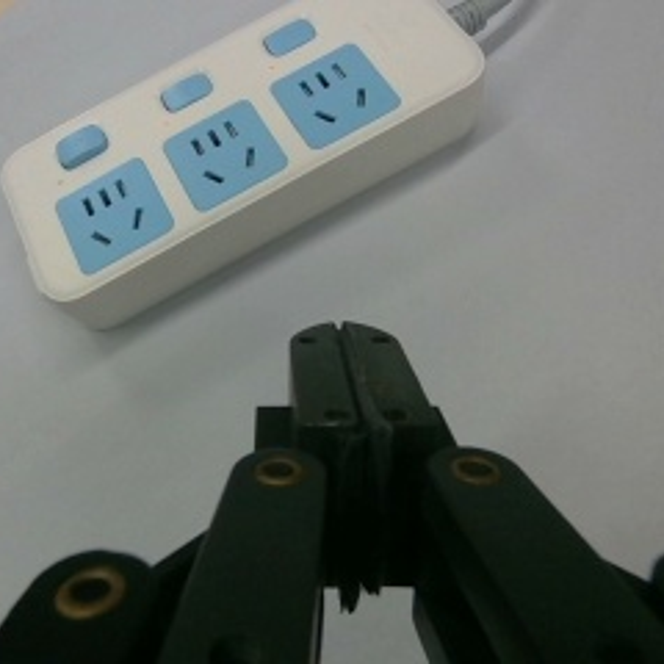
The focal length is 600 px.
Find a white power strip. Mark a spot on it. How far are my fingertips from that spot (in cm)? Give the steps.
Where the fingertips would meet: pixel (341, 372), depth ≈ 11.4 cm
White power strip: pixel (291, 114), depth ≈ 20.1 cm
Ahead = object depth - fingertip depth = 20.1 - 11.4 = 8.7 cm
Right of the fingertips ≈ -0.9 cm
Down from the fingertips ≈ -8.1 cm
Distance = √(ahead² + right² + down²) = √(8.7² + (-0.9)² + (-8.1)²) = 11.9 cm
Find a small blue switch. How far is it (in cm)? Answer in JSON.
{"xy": [84, 145], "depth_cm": 21.0}
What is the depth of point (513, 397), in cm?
18.8
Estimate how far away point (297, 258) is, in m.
0.217
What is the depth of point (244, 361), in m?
0.206
